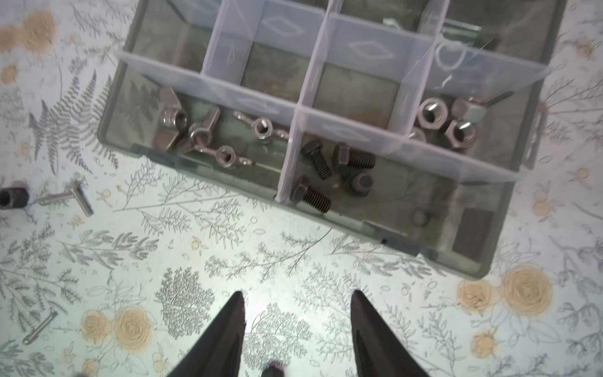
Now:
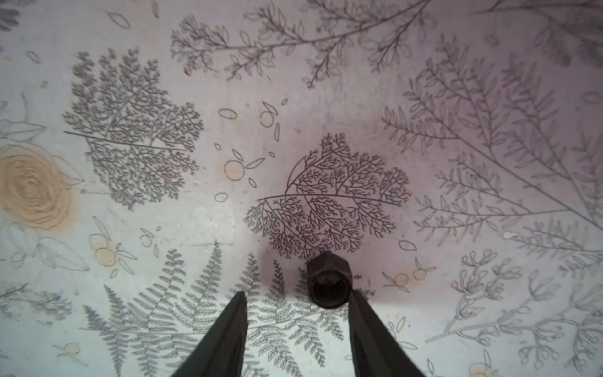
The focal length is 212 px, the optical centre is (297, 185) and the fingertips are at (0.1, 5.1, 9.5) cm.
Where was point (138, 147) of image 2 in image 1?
[185, 308]
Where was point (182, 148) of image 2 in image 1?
[204, 308]
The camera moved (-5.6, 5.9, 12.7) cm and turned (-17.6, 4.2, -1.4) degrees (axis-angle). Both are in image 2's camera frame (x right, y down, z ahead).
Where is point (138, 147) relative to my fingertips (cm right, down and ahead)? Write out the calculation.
In image 1: (185, 308)
Lens distortion: small, but non-square pixels can throw off triangulation
Estimated depth ~ 9.5 cm
Right of the camera = (x - centre x) * depth / focal length = (138 - 297) * 9.5 / 212 = -7.1 cm
Down from the camera = (y - centre y) * depth / focal length = (147 - 185) * 9.5 / 212 = -1.7 cm
From the fingertips = (right, down, depth) - fingertips = (-7.1, -1.7, 9.5) - (0.1, 5.1, 9.5) = (-7.2, -6.8, 0.0) cm
If I closed now, would that point be between the fingertips? no
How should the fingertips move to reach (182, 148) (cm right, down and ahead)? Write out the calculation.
In image 1: (204, 308)
Lens distortion: small, but non-square pixels can throw off triangulation
Estimated depth ~ 9.5 cm
Right of the camera ~ -5.2 cm
Down from the camera ~ -1.5 cm
From the fingertips = (right, down, depth) - fingertips = (-5.2, -1.5, 9.5) - (0.1, 5.1, 9.5) = (-5.3, -6.6, 0.0) cm
If I closed now, would that point be between the fingertips? no
